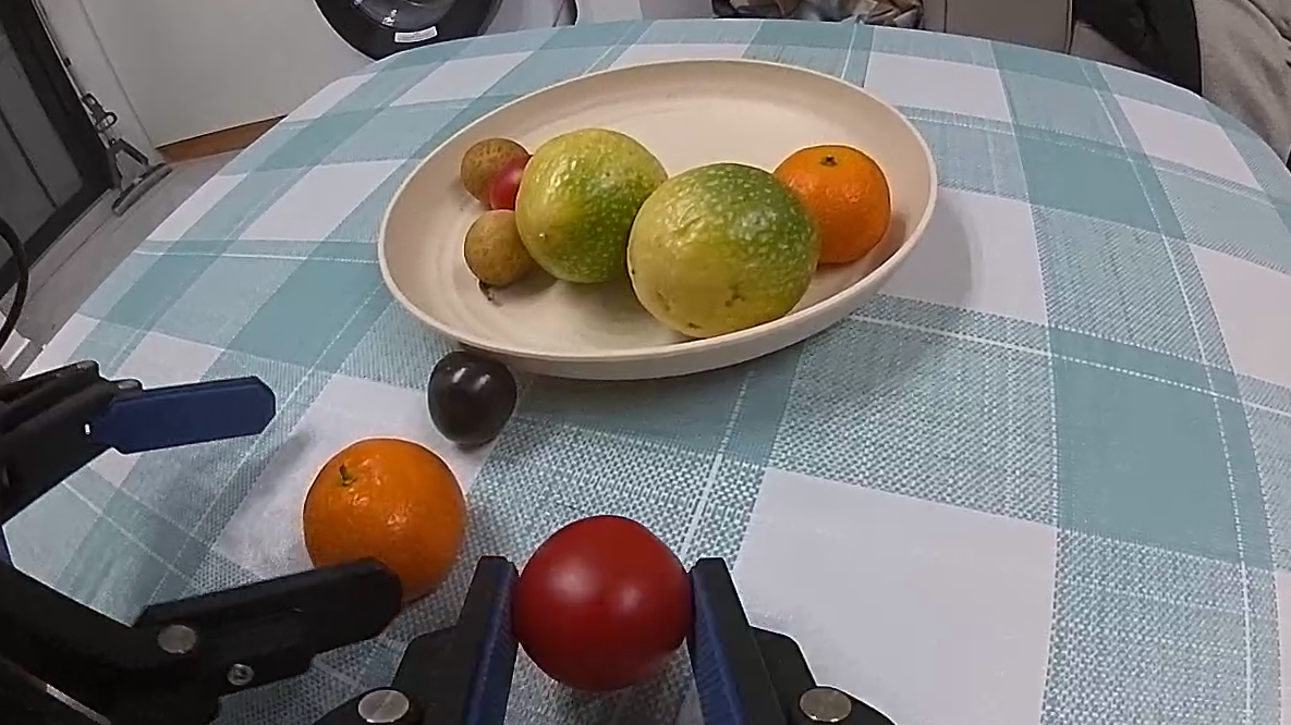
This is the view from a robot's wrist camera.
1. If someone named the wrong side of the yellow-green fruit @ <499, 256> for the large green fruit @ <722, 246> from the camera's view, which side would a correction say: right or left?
Right.
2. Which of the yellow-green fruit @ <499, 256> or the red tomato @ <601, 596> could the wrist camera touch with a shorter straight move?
The red tomato.
